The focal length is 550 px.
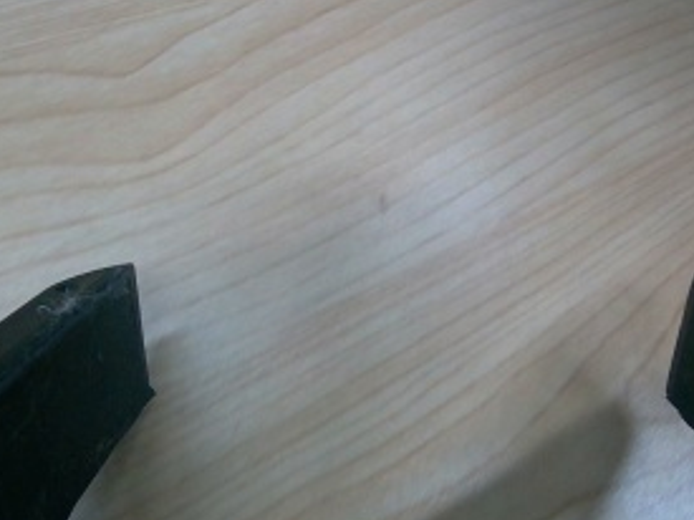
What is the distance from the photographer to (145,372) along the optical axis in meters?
0.094

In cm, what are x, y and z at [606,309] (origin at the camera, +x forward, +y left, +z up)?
(11.0, -5.3, -1.0)

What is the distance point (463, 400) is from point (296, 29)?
0.099 metres

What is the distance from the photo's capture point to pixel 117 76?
128 mm

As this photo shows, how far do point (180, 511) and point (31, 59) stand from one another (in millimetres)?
106

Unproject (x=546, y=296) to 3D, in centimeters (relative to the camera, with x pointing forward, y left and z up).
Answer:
(11.1, -4.1, -0.7)

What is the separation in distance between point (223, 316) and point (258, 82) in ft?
0.194

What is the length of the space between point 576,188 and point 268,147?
70 millimetres

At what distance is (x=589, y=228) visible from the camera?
0.119m

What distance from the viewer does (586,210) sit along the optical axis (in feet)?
0.397

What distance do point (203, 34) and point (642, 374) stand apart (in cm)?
12.5

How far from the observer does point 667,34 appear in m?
0.150

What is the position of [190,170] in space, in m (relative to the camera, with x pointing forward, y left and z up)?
(0.118, 0.033, 0.019)

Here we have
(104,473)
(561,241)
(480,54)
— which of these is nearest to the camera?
(104,473)

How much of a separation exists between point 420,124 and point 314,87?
0.088 feet

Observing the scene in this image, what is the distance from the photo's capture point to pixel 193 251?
0.359 ft

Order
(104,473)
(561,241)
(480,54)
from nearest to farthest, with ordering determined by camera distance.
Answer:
(104,473) < (561,241) < (480,54)

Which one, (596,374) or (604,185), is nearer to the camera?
(596,374)

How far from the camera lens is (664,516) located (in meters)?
0.093

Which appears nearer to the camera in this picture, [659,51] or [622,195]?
[622,195]

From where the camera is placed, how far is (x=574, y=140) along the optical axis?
5.12 inches

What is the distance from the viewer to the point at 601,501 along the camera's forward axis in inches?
3.69

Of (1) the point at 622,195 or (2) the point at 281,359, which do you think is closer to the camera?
(2) the point at 281,359
